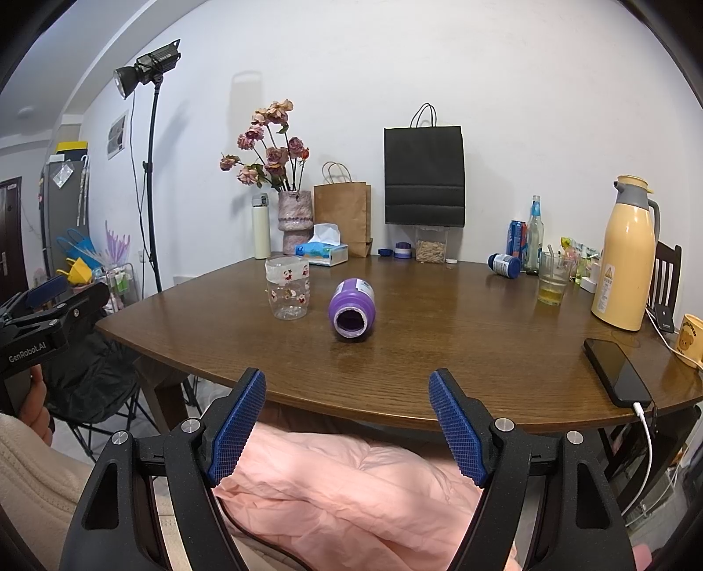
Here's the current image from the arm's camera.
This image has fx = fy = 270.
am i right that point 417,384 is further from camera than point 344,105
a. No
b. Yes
a. No
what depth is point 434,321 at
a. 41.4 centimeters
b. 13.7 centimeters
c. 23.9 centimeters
a. 41.4 centimeters
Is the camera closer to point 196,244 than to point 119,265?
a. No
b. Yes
b. Yes
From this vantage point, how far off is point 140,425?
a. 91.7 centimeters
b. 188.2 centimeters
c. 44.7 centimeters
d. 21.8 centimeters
a. 91.7 centimeters
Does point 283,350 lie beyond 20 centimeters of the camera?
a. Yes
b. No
a. Yes
